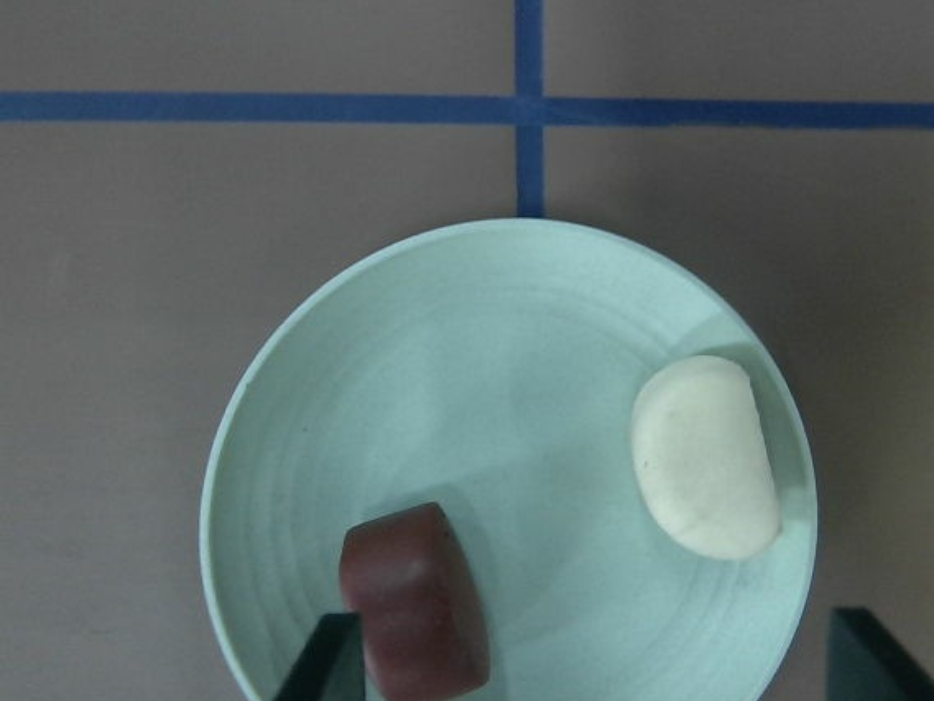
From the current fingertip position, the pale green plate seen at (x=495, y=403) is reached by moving 2 centimetres to the left, 3 centimetres up and 11 centimetres forward.
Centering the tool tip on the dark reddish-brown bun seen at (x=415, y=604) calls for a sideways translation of 5 centimetres to the left.
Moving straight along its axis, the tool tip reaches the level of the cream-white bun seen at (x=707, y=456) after 8 centimetres.
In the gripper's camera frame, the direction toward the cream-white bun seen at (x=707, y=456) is up.
